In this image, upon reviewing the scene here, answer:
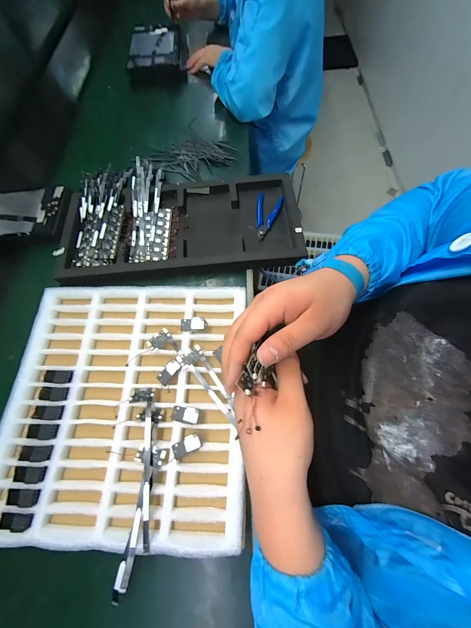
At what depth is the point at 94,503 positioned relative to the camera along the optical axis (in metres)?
0.31

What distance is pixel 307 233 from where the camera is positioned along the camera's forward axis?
1166 millimetres

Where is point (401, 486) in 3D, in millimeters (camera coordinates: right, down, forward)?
(137, 143, 198)

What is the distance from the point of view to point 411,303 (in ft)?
0.78

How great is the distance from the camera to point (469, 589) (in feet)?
0.44

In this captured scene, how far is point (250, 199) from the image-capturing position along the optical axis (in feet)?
1.75

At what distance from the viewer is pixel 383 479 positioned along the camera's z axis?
21.5cm

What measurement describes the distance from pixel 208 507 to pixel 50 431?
0.783 feet

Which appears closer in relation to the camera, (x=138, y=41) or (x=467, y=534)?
(x=467, y=534)

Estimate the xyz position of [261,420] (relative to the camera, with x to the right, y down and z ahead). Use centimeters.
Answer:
(2.2, 8.9, 20.0)

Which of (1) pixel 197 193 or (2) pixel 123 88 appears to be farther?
(2) pixel 123 88

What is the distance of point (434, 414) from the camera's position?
19.6 centimetres

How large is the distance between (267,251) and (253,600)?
445mm

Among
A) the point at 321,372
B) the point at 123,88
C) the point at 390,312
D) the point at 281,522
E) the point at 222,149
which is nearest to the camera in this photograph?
the point at 281,522

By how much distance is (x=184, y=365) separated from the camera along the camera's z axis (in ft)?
1.14

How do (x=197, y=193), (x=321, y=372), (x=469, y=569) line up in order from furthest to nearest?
(x=197, y=193), (x=321, y=372), (x=469, y=569)

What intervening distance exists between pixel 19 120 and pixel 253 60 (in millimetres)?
1323

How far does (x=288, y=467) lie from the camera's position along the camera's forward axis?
0.641ft

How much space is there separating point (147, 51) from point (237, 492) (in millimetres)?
1123

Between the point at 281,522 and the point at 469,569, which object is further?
the point at 281,522

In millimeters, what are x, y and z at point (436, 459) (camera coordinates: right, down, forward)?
(152, 110, 181)

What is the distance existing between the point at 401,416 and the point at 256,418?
0.438 feet

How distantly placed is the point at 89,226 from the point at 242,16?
1.927ft
